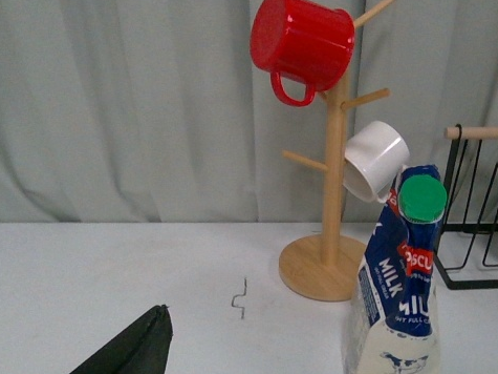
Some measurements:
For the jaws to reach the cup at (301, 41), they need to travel 0 cm to the left, 3 cm up and 29 cm forward.
